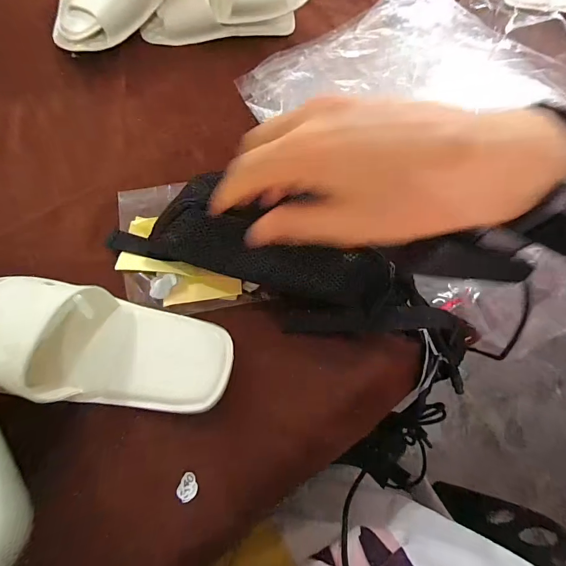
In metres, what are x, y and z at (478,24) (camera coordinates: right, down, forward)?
(0.259, -0.343, 0.484)

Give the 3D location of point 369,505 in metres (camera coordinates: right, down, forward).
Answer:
(0.094, 0.242, 0.396)

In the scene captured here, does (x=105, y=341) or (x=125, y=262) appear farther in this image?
(x=125, y=262)

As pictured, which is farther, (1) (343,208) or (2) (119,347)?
(2) (119,347)

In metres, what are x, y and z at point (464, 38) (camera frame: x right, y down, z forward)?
(0.239, -0.322, 0.480)

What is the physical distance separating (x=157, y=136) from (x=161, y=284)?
0.845 ft

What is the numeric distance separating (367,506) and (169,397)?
0.248 m

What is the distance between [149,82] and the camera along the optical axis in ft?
1.794

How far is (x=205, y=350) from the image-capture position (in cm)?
34.6

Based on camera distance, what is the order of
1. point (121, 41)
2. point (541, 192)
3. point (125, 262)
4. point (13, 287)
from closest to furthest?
point (541, 192) → point (13, 287) → point (125, 262) → point (121, 41)

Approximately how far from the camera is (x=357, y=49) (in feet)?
1.620

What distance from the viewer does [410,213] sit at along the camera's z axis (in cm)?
15.6

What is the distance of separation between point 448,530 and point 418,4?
0.628 m

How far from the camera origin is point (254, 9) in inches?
21.41

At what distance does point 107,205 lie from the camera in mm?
467

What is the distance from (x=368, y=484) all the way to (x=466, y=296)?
0.801 feet

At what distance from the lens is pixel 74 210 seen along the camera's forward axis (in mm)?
451

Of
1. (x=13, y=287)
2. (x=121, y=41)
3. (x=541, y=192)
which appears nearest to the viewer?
(x=541, y=192)

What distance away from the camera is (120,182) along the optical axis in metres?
0.488

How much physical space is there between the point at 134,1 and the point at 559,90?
1.891 ft

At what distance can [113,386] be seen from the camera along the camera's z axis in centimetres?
33.6

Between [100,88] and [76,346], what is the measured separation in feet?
1.289

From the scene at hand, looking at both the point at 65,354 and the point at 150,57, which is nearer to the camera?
the point at 65,354
